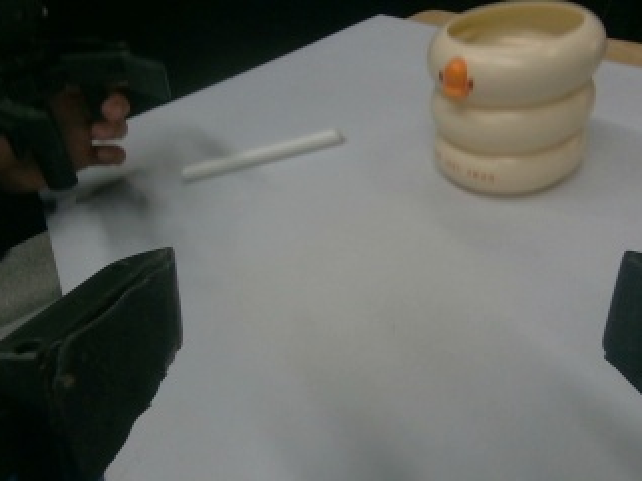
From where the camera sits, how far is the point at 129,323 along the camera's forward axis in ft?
0.237

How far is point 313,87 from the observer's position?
1.622 ft

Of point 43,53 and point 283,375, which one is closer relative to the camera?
point 283,375

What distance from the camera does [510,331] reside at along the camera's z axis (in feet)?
0.709

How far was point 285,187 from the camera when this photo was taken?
356 mm

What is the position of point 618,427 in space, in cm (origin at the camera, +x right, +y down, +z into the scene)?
(12.3, 7.8, 17.2)

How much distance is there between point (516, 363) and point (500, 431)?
0.035 m

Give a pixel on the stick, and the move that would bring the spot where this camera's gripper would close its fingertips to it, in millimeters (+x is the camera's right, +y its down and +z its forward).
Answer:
(259, 153), offset (-69, -83, 276)

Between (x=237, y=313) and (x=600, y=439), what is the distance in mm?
194

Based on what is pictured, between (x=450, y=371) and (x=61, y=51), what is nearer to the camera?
(x=450, y=371)

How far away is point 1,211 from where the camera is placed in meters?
0.387

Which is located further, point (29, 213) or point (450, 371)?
point (29, 213)

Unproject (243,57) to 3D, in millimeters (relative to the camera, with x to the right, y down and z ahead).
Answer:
(-109, -262, 628)

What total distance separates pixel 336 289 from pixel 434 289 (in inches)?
2.29

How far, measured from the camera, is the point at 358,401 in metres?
0.208

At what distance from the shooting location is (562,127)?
25.1 centimetres

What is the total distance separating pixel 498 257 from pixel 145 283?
0.223 m

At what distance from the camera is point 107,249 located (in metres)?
0.346
